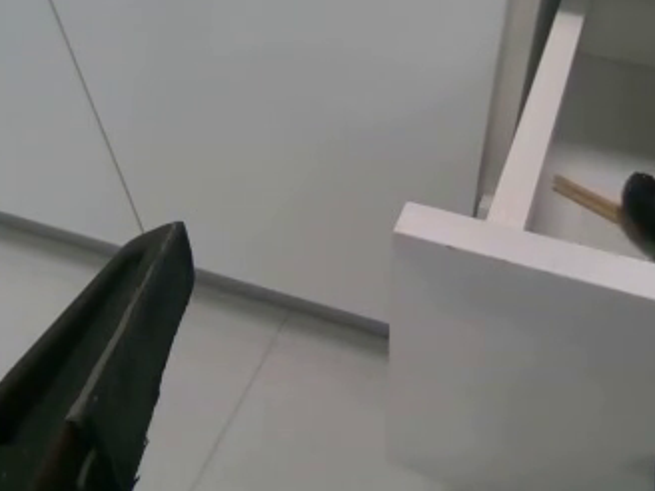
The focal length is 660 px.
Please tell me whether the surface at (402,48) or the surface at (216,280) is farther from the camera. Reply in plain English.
Farther: the surface at (216,280)

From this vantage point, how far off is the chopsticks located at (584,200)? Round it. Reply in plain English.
Depth: 48 centimetres.

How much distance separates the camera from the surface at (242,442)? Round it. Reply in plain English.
Close to 72 centimetres.

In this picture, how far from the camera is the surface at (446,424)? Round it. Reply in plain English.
Roughly 33 centimetres.

